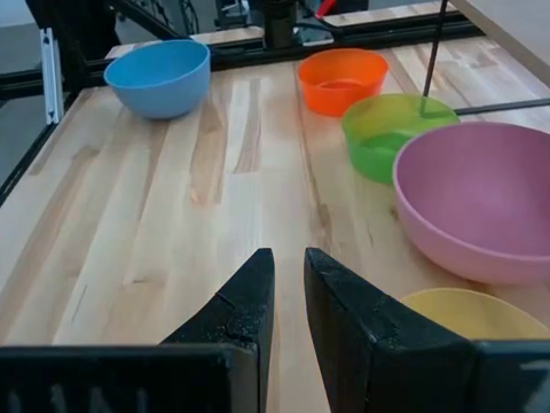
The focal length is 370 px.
distance camera the point at (515, 18)
Use a full sentence.
Answer: The point at (515, 18) lies at roughly 0.299m from the camera.
What margin of depth does the point at (512, 34) have over the point at (316, 273)? Use a full sentence.
Answer: Depth-wise, the point at (512, 34) exceeds the point at (316, 273) by 0.191m.
Is distance camera to the point at (50, 94) smaller than 0.2m?
Answer: no
I want to know how far the point at (470, 205) is from the camera. Use a full sentence.
Answer: Seen from the camera, the point at (470, 205) lies at a depth of 0.348m.
If I'm looking through this camera, how far away is the point at (440, 278)? Use a full sentence.
Answer: From where the picture was taken, the point at (440, 278) is about 0.308m away.
I want to know how far the point at (424, 182) is from the camera. Use a full sentence.
Answer: In this image, the depth of the point at (424, 182) is roughly 0.339m.
